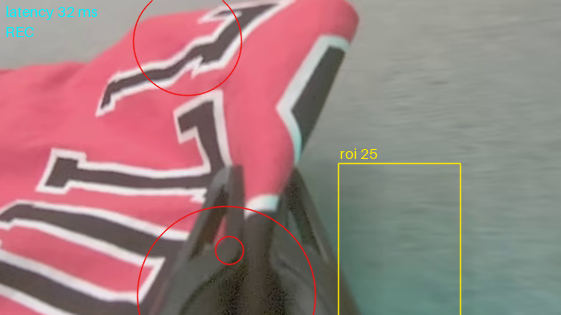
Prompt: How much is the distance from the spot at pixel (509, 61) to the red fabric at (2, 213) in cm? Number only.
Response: 15

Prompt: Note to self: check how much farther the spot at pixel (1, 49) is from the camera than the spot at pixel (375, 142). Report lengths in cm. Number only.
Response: 11

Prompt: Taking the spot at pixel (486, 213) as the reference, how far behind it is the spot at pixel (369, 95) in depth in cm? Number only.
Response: 3

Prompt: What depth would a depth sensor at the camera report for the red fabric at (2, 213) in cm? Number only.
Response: 12

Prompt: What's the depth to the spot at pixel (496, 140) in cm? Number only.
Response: 15

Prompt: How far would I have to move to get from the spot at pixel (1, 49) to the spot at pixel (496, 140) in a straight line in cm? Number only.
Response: 24

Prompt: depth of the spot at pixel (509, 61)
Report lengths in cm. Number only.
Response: 16

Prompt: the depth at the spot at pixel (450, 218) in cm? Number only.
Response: 13

